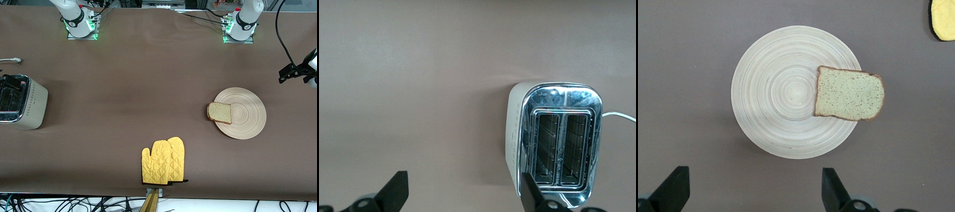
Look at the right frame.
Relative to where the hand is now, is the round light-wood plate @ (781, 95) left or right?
right

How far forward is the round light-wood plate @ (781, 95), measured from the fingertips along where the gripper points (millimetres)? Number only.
369

